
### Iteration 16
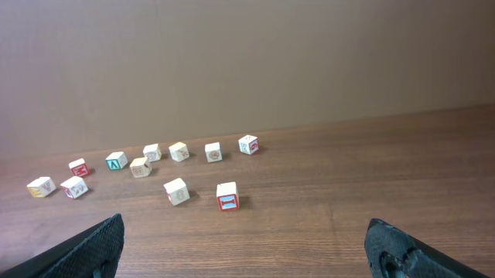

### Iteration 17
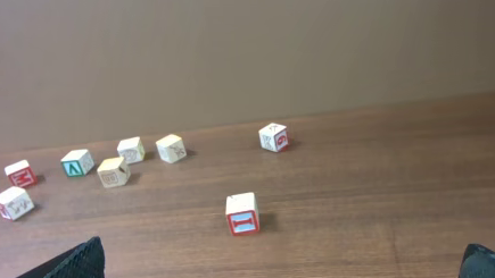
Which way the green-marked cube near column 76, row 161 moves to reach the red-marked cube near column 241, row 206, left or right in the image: right.
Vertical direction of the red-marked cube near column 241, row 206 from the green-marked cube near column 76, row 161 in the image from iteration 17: down
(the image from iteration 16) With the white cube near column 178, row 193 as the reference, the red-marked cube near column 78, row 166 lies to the left in the picture.
